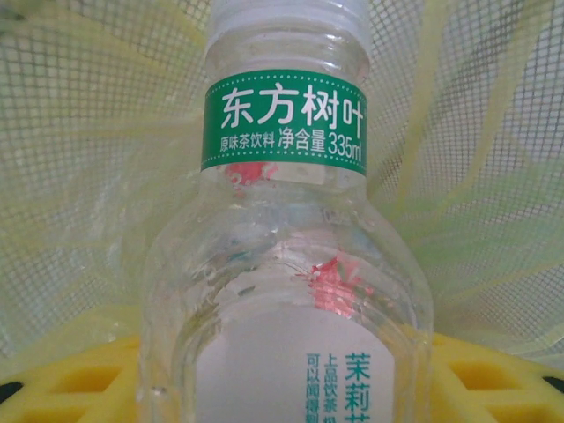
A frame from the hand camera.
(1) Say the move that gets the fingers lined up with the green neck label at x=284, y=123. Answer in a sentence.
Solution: You'd go 1 millimetre to the right and 57 millimetres up.
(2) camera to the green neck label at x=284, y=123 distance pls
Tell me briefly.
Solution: 75 millimetres from the camera.
